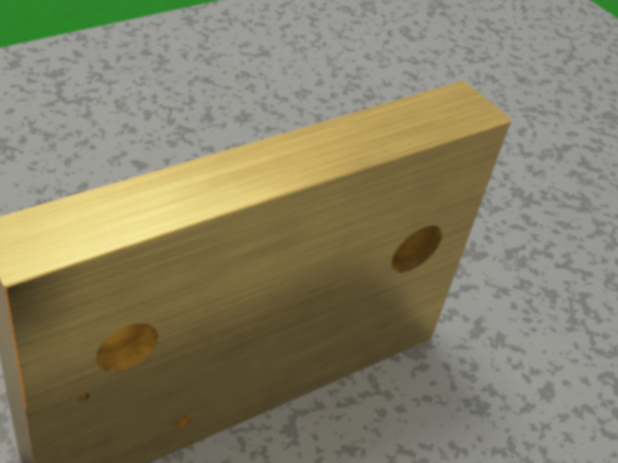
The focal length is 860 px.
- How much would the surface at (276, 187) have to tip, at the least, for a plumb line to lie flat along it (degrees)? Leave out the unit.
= 89
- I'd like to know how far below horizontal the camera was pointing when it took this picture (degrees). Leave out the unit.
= 43
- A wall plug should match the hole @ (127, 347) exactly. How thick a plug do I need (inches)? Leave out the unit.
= 1
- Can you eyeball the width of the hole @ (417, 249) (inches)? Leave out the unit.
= 1
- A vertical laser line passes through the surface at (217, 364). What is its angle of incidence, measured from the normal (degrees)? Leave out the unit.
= 90
